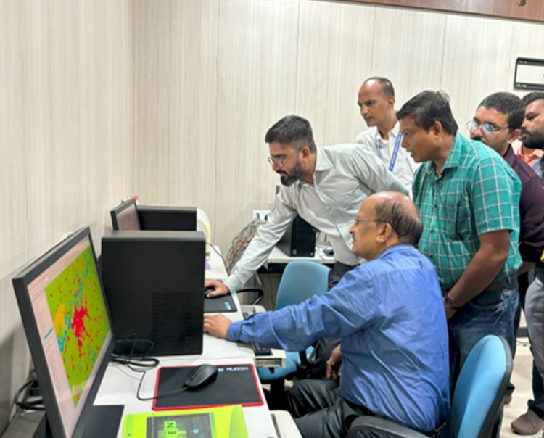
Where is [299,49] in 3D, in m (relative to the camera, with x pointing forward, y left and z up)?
(3.61, -0.22, 1.35)

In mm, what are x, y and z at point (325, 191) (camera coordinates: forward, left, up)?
(2344, -276, 141)

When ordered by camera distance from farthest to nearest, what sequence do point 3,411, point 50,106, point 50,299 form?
1. point 50,106
2. point 3,411
3. point 50,299

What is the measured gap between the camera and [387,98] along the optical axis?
3234mm

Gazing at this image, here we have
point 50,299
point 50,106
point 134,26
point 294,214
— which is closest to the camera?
point 50,299

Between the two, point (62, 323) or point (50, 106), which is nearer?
point (62, 323)

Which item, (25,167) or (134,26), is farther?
(134,26)

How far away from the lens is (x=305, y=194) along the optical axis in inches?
95.0

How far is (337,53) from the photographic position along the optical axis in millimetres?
3674

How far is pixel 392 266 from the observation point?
145 centimetres

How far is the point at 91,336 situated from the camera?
1.14 metres

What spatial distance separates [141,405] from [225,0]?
3132 mm

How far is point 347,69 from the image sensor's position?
3.71 m

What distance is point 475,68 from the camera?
3.89 meters

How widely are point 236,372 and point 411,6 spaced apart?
343 centimetres

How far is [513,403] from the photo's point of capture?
9.37 ft

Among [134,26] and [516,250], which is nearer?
[516,250]

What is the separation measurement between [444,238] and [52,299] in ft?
5.06

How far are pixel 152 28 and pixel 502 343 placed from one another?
3149mm

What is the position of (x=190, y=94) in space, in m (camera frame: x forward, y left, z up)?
(3.52, 0.63, 0.97)

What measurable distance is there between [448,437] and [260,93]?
2.83 m

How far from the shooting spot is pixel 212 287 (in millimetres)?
2115

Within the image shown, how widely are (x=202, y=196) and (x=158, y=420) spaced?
8.72ft
